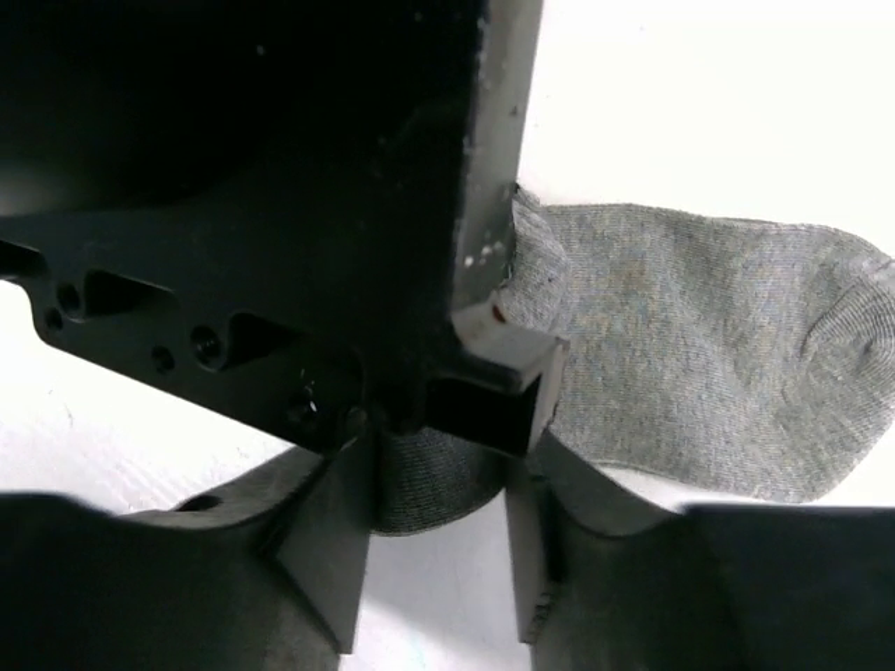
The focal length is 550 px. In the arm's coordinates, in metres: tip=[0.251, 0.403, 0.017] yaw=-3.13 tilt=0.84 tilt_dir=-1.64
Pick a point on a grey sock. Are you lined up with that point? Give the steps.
Grey sock: at (732, 364)
Going straight down, the gripper lands at: (437, 395)
Error right in the image ≈ 0.092 m
Error up in the image ≈ 0.008 m
Image right, in the arm's axes = (cos(yaw), sin(yaw)) = (cos(-3.13), sin(-3.13)) = (-1.000, -0.012)
Image up, in the arm's axes = (-sin(yaw), cos(yaw)) = (0.012, -1.000)
Move = error right · image right + error up · image up = 0.092 · (-1.000, -0.012) + 0.008 · (0.012, -1.000) = (-0.092, -0.009) m
New position = tip + move = (0.251, 0.403) + (-0.092, -0.009) = (0.159, 0.394) m
Distance to move = √((-0.092)² + (-0.009)²) = 0.092 m
Lined up (within 0.02 m)? 0.092 ≥ 0.02, so no
